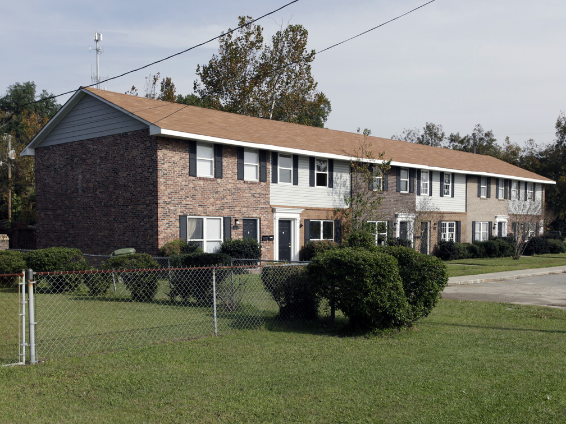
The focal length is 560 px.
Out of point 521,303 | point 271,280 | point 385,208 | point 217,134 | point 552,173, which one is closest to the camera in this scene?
point 271,280

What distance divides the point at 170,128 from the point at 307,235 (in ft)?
27.1

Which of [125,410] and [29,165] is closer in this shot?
[125,410]

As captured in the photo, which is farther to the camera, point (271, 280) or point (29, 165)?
point (29, 165)

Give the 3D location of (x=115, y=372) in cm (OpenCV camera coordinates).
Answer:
(-211, 203, 716)

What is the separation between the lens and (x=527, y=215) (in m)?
34.1

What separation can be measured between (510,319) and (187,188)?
12.8 m

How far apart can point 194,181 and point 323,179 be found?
7202 millimetres

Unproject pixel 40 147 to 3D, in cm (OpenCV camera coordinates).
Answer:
(-1095, -292, 2573)

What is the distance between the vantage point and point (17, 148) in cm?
4806

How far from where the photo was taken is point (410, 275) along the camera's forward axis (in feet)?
33.1

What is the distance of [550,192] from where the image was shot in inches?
2615

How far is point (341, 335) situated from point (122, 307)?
555 centimetres

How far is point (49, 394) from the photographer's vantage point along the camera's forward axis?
632 cm

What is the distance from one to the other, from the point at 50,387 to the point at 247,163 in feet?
55.2

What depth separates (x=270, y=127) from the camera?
27.5 meters

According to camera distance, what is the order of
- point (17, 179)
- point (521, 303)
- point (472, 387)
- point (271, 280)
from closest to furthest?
point (472, 387), point (271, 280), point (521, 303), point (17, 179)

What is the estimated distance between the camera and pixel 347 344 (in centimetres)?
902

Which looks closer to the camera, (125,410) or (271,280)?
(125,410)

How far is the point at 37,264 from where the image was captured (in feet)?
52.8

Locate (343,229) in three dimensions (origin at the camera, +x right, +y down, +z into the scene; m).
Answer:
(2.87, 0.81, 26.65)

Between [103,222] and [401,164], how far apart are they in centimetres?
1504

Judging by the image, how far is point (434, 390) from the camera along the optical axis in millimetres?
6351
